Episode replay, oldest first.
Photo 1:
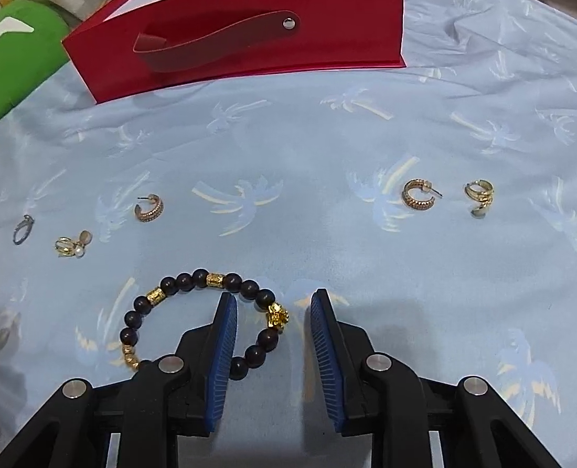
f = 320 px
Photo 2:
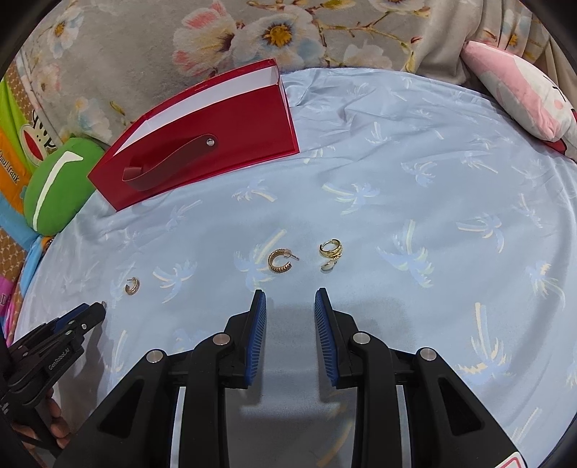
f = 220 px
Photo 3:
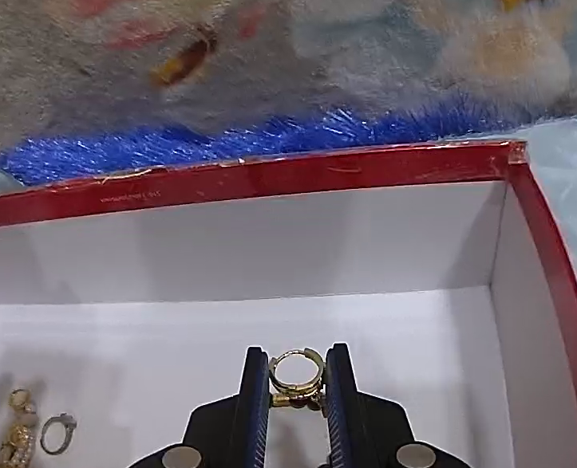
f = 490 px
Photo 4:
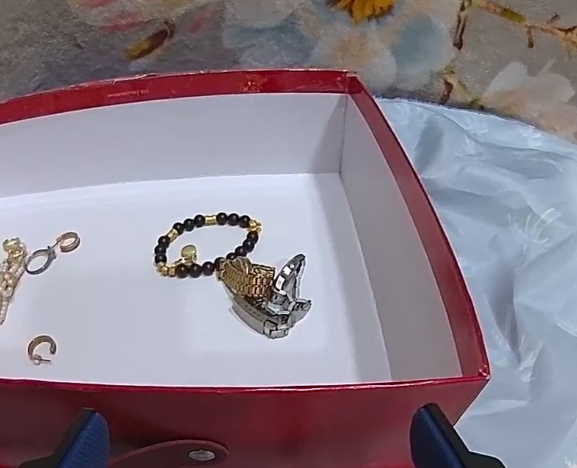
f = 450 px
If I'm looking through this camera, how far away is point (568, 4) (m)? Approximately 0.343 m.
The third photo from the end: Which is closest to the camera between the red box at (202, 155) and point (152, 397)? Point (152, 397).
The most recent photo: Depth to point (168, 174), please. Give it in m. Approximately 0.354 m.
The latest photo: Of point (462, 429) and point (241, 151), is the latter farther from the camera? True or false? True.
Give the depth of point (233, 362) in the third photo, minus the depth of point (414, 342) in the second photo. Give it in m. 0.134 m.
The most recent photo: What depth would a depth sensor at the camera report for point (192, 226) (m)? Approximately 0.312 m.
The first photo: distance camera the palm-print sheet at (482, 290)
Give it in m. Approximately 0.122 m.
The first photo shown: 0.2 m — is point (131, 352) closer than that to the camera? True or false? True.
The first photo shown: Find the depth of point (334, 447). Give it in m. Approximately 0.095 m.
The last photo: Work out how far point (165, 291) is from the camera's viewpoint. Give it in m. Approximately 0.270 m.
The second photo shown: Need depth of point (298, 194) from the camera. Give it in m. Approximately 0.203 m.
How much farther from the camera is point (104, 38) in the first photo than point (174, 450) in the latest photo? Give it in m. 0.084 m.
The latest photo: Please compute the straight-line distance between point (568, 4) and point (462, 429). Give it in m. Approximately 0.401 m.
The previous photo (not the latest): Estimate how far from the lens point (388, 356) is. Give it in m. Approximately 0.220 m.
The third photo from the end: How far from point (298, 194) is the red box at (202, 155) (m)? Approximately 0.139 m.
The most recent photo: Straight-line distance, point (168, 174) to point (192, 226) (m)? Approximately 0.066 m.
